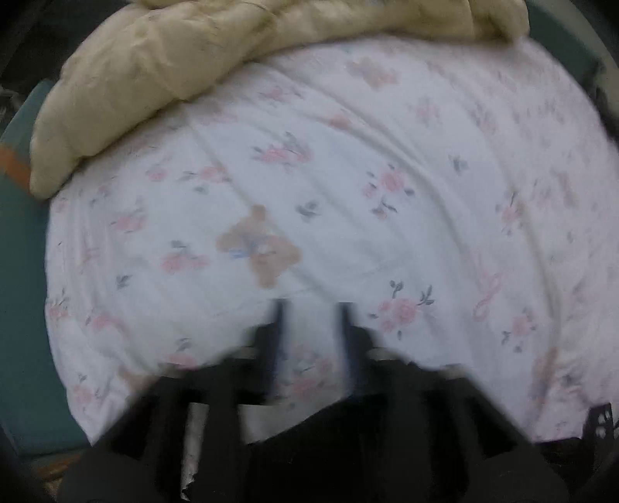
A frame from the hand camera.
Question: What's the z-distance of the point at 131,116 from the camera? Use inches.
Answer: 8.5 in

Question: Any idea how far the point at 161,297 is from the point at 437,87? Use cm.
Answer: 40.2 cm

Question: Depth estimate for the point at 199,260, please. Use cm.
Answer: 19.2 cm

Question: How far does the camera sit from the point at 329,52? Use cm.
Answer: 26.4 cm

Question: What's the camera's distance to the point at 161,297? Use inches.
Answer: 7.2 in

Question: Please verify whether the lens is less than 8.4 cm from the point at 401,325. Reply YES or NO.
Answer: NO

